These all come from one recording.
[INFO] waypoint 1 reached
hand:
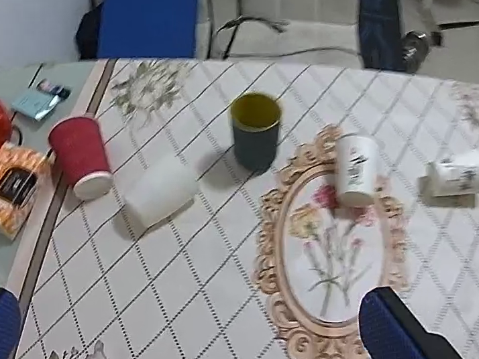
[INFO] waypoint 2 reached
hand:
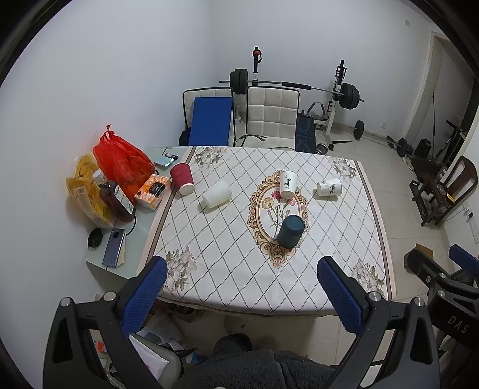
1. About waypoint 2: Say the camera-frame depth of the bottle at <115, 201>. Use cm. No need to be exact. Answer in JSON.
{"estimate_cm": 53}
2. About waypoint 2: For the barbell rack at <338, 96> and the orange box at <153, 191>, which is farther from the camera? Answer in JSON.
{"estimate": "barbell rack"}
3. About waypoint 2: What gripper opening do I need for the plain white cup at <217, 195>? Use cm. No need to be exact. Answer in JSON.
{"estimate_cm": 7}
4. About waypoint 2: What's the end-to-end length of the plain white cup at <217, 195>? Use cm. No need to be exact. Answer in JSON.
{"estimate_cm": 10}
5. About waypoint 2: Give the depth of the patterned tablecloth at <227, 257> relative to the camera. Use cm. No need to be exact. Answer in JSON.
{"estimate_cm": 54}
